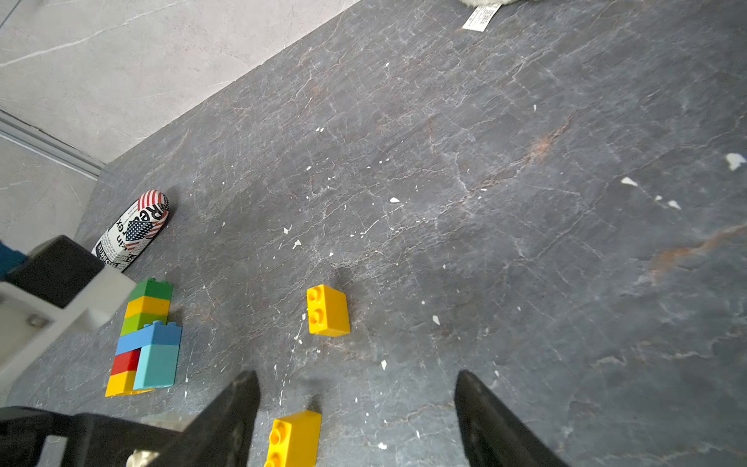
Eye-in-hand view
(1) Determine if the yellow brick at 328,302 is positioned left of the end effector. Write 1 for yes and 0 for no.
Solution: 1
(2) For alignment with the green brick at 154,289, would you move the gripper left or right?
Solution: Left, judging by the image.
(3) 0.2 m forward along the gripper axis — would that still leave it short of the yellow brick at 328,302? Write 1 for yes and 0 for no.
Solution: 0
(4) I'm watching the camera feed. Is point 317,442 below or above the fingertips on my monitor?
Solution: In the 2D image, point 317,442 is below the fingertips.
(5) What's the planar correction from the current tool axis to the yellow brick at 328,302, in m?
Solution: Go 0.026 m left and 0.045 m down.
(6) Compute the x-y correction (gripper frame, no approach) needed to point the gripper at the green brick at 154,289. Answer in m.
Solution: Move 0.256 m left and 0.113 m down.
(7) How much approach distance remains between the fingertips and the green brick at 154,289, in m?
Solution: Roughly 0.195 m ahead of the tips.
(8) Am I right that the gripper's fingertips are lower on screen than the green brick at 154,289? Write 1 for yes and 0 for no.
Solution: 1.
